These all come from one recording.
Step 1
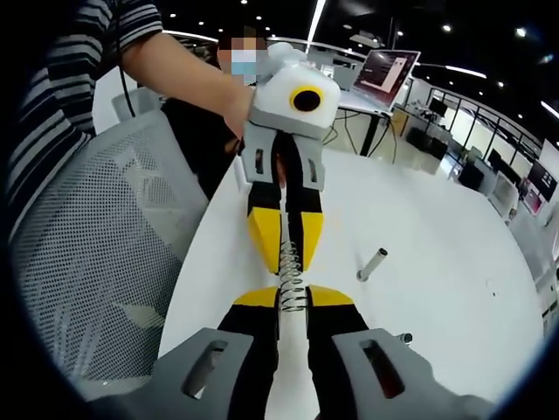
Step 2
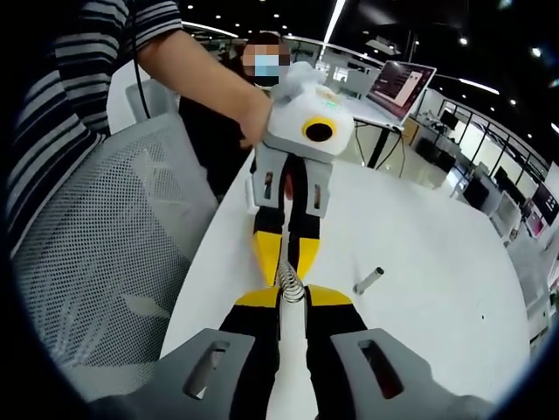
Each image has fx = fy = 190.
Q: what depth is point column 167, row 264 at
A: 197mm
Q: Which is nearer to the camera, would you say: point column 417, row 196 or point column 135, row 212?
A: Point column 135, row 212
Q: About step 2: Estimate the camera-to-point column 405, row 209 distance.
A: 402mm
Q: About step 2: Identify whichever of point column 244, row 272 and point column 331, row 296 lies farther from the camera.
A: Point column 244, row 272
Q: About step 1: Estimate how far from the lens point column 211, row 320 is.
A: 153mm
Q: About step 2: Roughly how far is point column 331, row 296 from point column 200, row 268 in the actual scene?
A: 187mm
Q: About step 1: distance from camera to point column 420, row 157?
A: 3324mm
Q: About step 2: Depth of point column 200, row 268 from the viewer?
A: 212mm
